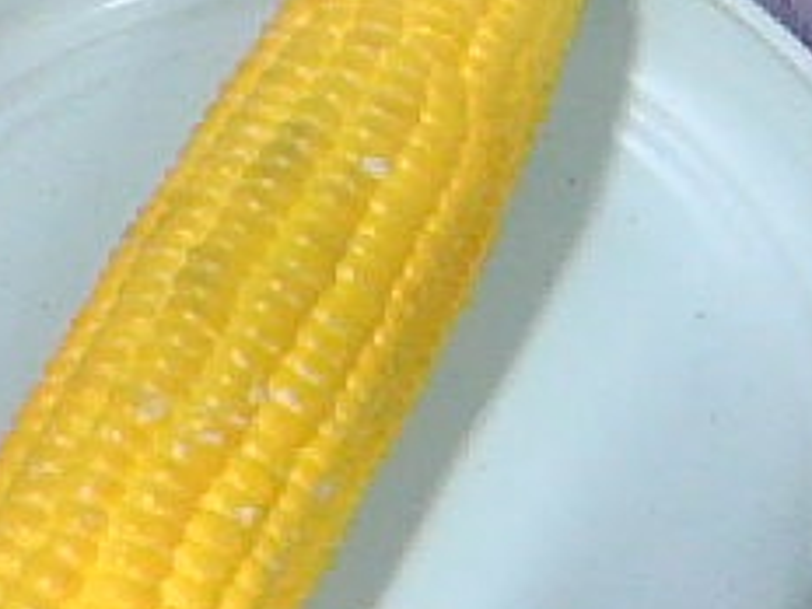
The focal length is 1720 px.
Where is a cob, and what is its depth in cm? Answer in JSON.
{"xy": [110, 593], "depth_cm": 21.5}
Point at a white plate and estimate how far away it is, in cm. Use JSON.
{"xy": [670, 540], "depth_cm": 26.4}
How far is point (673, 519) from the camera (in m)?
0.266
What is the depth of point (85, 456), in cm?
22.0
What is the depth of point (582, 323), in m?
0.278
